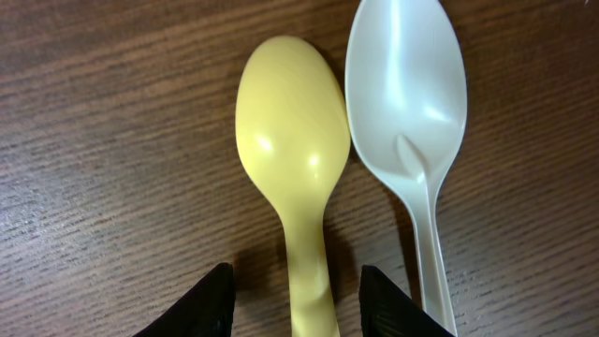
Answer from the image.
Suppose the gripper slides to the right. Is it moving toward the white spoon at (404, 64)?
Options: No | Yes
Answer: Yes
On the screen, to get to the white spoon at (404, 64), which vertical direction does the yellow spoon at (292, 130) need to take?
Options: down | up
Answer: up
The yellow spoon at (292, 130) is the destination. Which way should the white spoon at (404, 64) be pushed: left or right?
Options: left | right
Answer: left
